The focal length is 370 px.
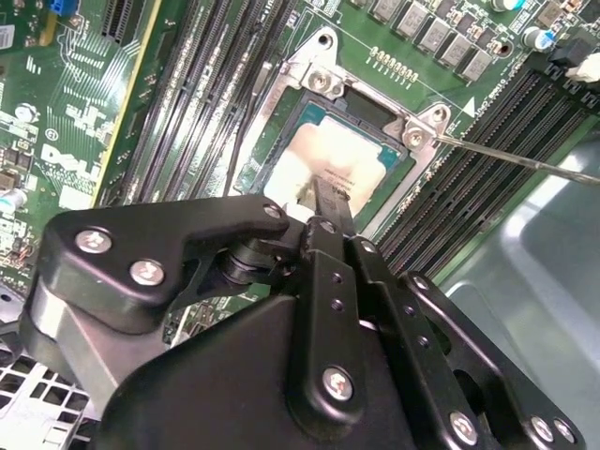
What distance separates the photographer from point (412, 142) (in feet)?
0.512

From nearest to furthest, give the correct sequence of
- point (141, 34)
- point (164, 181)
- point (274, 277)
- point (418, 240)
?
point (274, 277) → point (141, 34) → point (164, 181) → point (418, 240)

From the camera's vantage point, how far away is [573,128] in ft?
0.510

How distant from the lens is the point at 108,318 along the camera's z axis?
0.213 ft

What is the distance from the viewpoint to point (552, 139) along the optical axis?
15.7 cm

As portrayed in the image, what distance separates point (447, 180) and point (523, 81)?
0.048m

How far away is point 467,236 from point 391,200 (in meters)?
0.046

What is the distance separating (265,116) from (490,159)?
10.0cm

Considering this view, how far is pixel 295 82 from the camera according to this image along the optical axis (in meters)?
0.147

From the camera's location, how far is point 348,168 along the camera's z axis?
15.9 cm

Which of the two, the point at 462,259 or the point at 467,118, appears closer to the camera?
the point at 467,118

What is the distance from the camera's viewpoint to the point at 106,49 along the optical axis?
0.461 ft

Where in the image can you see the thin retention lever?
(525, 158)

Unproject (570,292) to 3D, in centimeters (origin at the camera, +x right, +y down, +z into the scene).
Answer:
(10.6, 2.7, 14.3)

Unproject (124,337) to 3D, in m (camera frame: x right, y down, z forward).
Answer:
(-0.031, 0.021, 0.066)

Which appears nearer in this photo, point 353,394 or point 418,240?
point 353,394

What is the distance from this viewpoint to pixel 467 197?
0.175 m

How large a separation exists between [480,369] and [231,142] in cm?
12.3
